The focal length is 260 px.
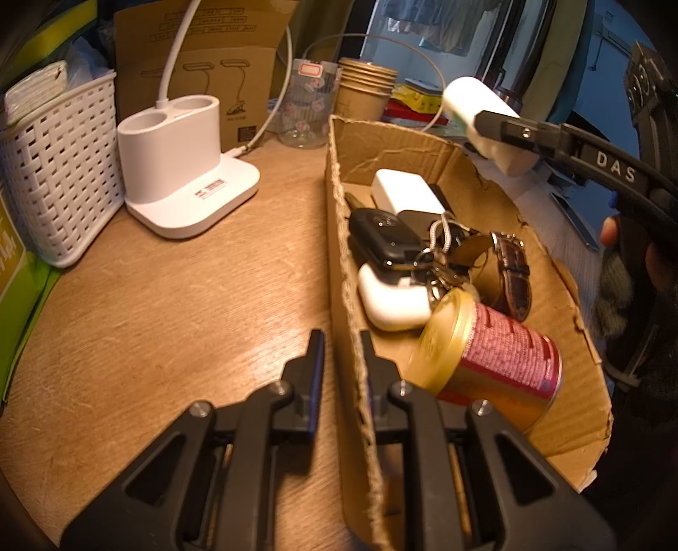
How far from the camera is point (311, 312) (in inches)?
5.71

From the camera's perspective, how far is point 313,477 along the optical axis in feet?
0.295

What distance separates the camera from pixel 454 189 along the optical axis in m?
0.212

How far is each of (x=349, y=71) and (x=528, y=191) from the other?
1.307 ft

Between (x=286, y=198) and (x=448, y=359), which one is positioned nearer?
(x=448, y=359)

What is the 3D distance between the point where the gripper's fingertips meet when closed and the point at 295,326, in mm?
24

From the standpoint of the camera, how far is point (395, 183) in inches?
7.66

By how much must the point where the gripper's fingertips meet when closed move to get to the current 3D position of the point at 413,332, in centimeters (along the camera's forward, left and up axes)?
(1.6, -4.6, 0.0)

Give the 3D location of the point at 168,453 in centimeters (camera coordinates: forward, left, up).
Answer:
(4.7, 4.6, -4.9)

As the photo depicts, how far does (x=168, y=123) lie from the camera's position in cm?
12.6

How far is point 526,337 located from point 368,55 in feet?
8.132

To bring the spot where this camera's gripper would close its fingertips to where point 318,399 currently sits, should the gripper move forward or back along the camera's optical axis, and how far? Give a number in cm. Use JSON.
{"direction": "back", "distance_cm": 5.0}

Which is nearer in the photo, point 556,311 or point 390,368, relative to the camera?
point 390,368

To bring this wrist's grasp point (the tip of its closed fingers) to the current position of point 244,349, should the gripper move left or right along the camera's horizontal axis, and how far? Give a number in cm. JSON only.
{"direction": "left", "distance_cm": 4.7}

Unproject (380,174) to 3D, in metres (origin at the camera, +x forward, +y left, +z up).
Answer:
(0.201, -0.036, 0.082)

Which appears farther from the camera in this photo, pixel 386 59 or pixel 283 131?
pixel 386 59

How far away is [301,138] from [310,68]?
8.4 cm

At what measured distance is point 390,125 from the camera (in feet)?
0.641

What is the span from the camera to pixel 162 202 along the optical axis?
0.157 metres

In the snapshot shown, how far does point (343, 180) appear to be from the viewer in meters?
0.231

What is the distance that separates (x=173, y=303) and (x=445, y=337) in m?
0.141

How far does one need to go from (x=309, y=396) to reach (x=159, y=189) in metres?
0.176

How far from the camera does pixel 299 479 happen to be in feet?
0.290

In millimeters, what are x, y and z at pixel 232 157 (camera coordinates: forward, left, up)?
(223, 102, 115)

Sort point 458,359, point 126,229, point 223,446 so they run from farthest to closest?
point 126,229 → point 458,359 → point 223,446

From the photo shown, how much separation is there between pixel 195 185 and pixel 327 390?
6.91 inches

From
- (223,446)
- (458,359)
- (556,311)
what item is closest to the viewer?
(223,446)
